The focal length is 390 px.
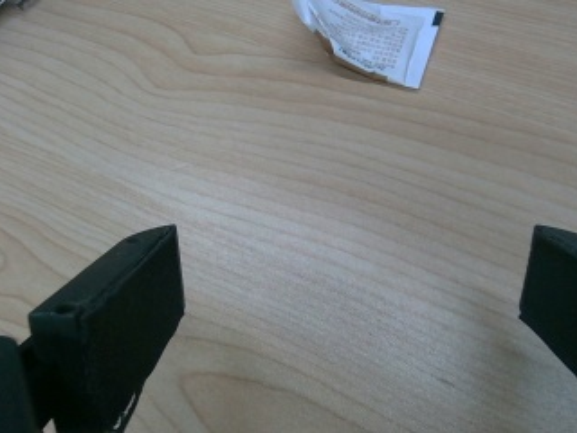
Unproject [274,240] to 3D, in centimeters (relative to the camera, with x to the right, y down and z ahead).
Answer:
(-0.4, 0.8, 13.4)

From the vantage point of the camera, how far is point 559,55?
15.0cm

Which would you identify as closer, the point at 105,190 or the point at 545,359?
the point at 545,359

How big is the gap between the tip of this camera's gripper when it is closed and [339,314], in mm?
22

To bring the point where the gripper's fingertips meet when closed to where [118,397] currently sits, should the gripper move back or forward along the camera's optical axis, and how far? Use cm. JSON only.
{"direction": "back", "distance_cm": 4.3}

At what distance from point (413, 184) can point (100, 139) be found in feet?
0.425

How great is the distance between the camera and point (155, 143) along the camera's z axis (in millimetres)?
164

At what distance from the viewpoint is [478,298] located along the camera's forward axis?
113mm

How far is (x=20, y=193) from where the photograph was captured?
163 millimetres

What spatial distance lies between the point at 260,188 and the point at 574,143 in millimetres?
113

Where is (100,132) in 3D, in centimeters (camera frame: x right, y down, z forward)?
(-8.0, -3.6, 17.2)

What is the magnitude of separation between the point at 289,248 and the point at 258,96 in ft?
0.236

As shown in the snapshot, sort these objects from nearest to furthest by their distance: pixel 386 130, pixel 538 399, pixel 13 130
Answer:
1. pixel 538 399
2. pixel 386 130
3. pixel 13 130

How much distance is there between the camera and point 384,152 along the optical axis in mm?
142

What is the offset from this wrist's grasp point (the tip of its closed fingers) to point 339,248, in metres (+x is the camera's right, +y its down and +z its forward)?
(0.000, 0.002, 0.017)

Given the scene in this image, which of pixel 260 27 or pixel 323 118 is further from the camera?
pixel 260 27

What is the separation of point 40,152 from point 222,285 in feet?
0.348

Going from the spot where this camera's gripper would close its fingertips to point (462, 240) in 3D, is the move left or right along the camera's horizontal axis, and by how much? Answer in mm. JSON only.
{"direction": "right", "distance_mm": 38}

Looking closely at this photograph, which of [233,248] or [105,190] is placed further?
[105,190]

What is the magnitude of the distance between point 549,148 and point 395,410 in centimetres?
10.3

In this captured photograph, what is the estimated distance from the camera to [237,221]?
0.140 m

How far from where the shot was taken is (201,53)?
18.6 centimetres

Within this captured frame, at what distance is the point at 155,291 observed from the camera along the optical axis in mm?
84

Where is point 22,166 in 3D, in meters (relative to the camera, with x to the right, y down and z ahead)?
(-0.110, -0.021, 0.171)

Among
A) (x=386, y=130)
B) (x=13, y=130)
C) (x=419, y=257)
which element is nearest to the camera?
(x=419, y=257)

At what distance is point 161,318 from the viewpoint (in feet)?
0.281

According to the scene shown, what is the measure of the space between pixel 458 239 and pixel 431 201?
0.052 feet
